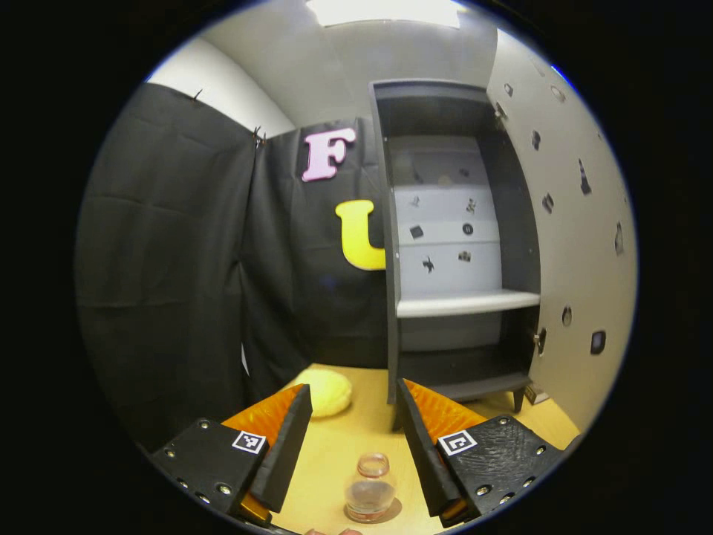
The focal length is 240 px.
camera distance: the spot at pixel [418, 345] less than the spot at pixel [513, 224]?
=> Nope
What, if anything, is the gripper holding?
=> The gripper isn't holding anything.
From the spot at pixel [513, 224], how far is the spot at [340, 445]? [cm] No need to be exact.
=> About 84 cm
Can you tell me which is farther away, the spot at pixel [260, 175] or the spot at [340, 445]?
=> The spot at pixel [260, 175]
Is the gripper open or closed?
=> It is open.
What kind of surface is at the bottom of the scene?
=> A light wood-coloured surface.
